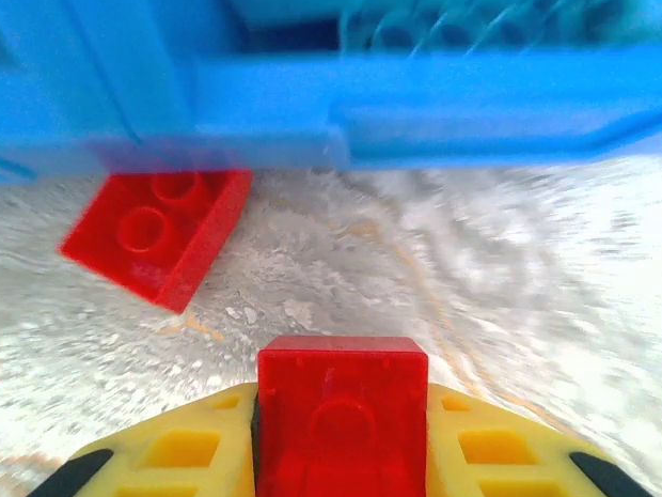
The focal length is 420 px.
Q1. Of the two, the spot at pixel (258, 13) and the spot at pixel (641, 62), which one is farther back? Format: JSON
A1. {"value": "spot at pixel (258, 13)"}

Q2. what is distance of the spot at pixel (101, 390) to the camera
Give it in millimetres. Format: JSON
A2. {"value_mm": 133}

Q3. Report the depth value at the spot at pixel (392, 145). Give it in millimetres. Format: JSON
A3. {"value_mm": 103}

Q4. dist the spot at pixel (297, 234) to the spot at pixel (392, 145)? Give it in millimetres. Format: JSON
A4. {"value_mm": 47}

Q5. Estimate the camera's range to the spot at pixel (577, 18). Give it in millimetres. Format: JSON
A5. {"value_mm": 114}

Q6. Distance of the spot at pixel (297, 234) from the lens? Give it in millimetres. Format: JSON
A6. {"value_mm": 136}

